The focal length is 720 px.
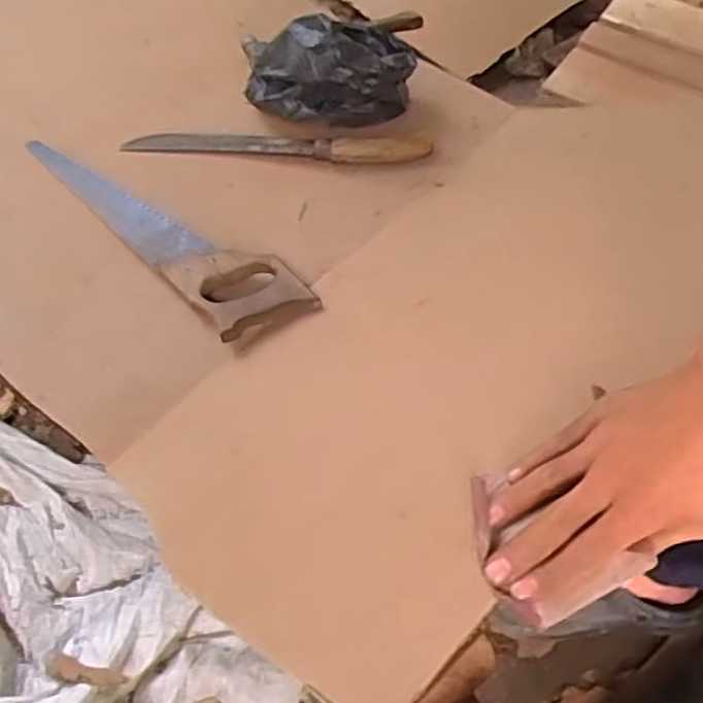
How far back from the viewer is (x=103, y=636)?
85.6 centimetres

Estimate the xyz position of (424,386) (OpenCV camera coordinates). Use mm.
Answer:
(57, 27, 570)

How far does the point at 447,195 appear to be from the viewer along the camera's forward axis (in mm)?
772

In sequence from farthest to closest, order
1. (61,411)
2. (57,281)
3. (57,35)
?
(57,35) → (57,281) → (61,411)

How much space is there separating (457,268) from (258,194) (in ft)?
0.844

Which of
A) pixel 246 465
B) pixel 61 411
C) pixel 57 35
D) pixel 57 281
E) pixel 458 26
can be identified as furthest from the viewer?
pixel 458 26

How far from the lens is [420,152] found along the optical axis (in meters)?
0.815

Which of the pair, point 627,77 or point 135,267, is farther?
point 627,77

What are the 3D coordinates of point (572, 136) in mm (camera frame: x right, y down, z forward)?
(249, -242, 816)

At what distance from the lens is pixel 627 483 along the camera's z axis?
383mm

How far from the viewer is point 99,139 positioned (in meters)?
0.872

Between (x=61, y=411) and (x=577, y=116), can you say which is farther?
(x=577, y=116)

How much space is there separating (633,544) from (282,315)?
395 mm

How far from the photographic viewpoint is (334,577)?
45.4 cm

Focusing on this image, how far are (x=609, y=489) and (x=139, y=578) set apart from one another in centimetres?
68.2

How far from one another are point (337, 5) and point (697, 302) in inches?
47.36

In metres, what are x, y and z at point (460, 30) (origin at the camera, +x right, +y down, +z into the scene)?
(0.237, -0.700, 1.579)

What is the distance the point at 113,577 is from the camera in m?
0.892

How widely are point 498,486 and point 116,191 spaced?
56.9cm

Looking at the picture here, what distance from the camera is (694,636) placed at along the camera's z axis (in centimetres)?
86.6

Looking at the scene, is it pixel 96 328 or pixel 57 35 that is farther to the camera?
pixel 57 35

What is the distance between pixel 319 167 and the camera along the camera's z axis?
81.4cm

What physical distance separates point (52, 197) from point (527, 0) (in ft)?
4.056
